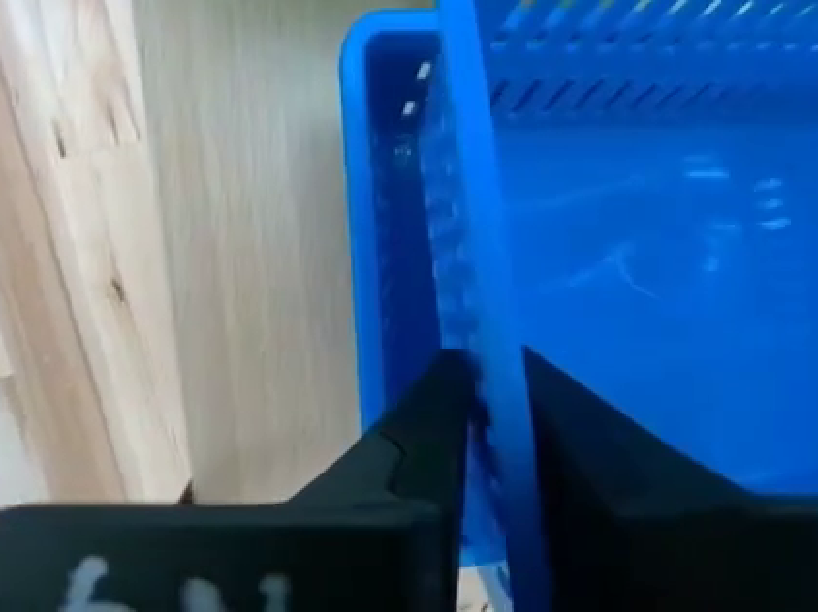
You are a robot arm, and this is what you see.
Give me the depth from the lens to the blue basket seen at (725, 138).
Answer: 0.169 metres
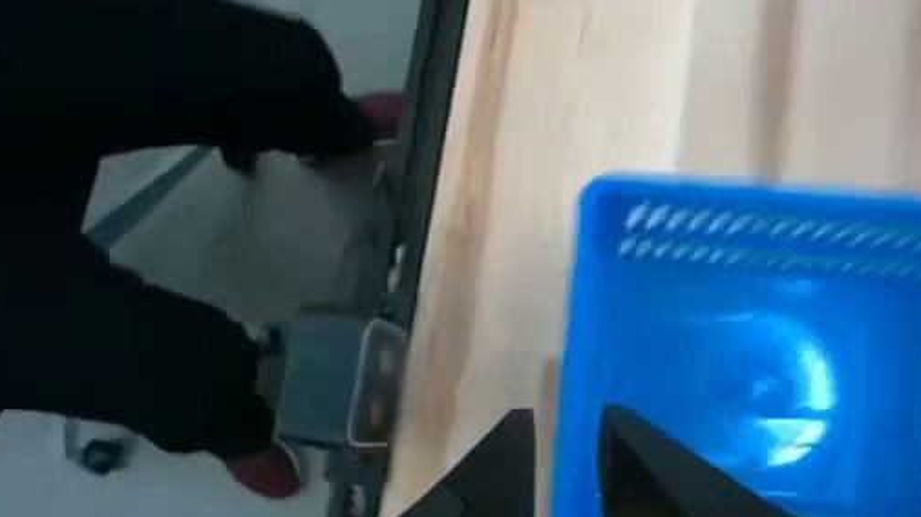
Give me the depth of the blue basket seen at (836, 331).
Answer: 0.243 metres
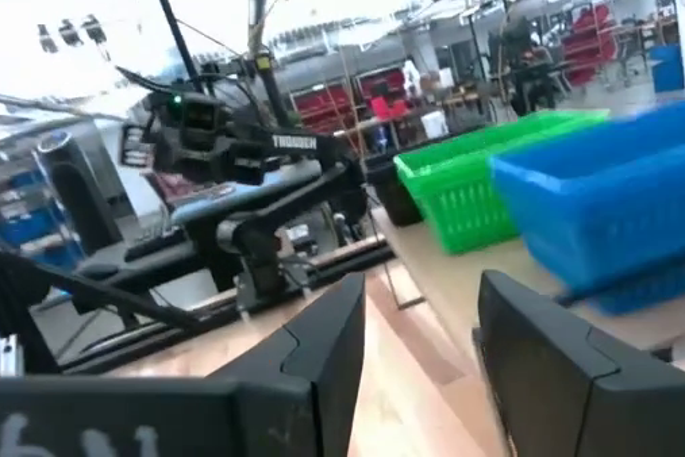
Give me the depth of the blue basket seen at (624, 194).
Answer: 0.218 metres
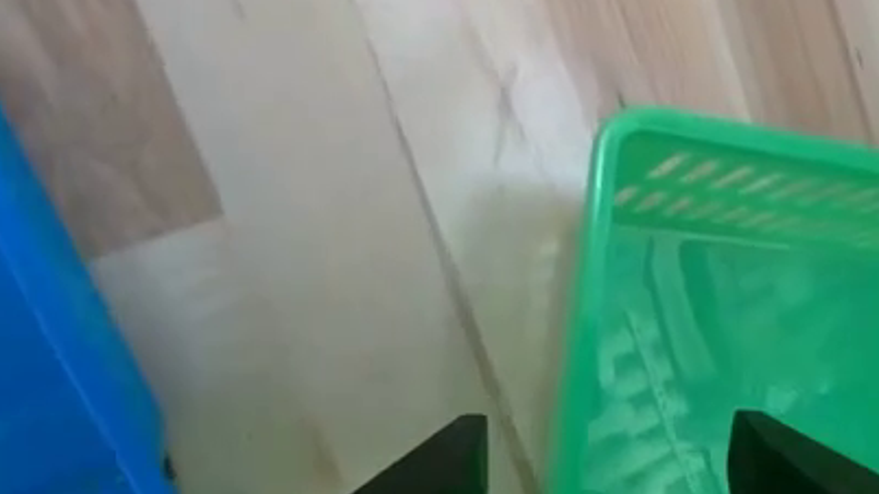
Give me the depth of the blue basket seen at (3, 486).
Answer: 0.151 metres
